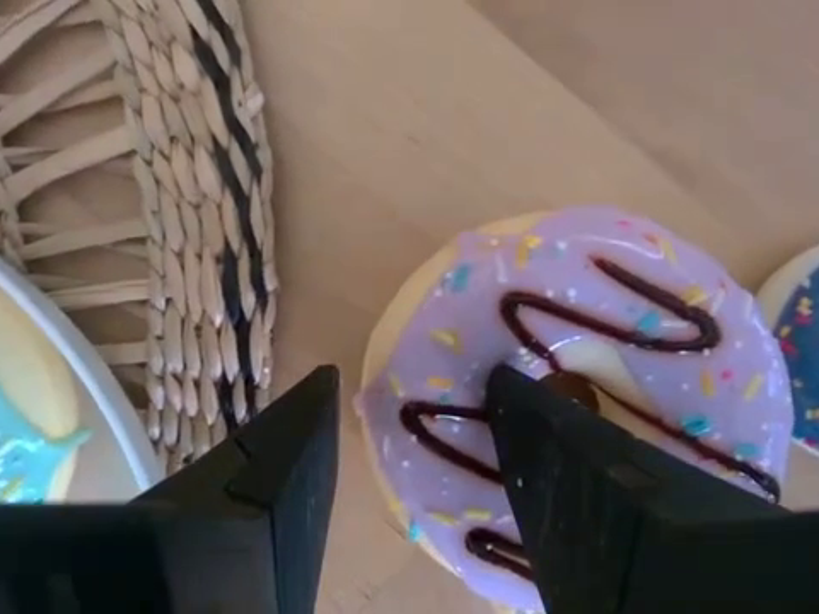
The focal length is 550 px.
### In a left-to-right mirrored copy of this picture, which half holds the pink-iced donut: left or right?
Left

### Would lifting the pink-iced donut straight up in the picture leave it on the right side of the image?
Yes

